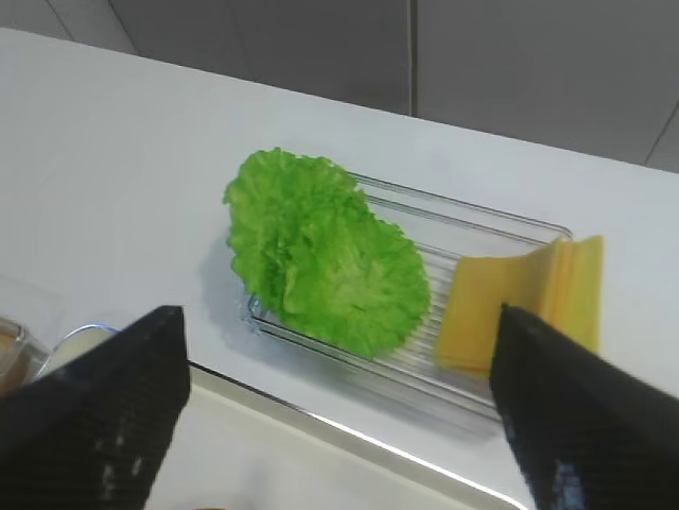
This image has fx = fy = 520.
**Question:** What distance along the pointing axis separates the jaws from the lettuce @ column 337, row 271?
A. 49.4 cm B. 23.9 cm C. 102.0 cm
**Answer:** B

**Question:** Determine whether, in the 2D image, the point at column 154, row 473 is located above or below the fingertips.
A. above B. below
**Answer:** B

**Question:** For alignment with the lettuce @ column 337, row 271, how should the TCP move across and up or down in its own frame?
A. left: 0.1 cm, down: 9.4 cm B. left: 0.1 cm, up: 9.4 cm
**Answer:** A

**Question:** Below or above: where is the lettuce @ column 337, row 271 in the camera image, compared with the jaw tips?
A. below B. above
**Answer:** B

